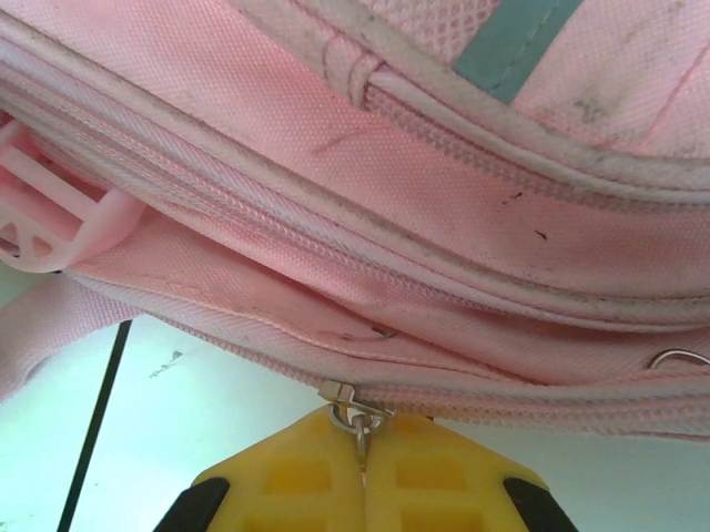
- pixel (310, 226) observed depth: 82 millimeters
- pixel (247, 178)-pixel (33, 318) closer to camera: Pixel (247, 178)
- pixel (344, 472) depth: 67 millimeters
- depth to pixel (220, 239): 91 millimeters
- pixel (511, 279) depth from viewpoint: 79 millimeters
